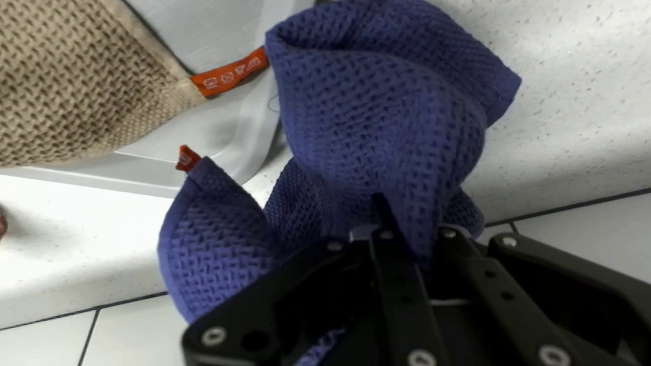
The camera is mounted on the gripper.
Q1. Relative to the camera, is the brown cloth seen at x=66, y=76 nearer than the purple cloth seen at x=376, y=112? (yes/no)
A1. No

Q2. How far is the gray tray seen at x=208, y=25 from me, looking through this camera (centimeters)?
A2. ~17.9cm

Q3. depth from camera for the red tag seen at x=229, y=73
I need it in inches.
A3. ~7.6in

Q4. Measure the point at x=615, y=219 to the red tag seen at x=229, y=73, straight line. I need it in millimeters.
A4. ~318mm

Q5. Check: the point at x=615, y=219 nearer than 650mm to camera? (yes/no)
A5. Yes

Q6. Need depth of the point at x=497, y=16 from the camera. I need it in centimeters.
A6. ~19.0cm

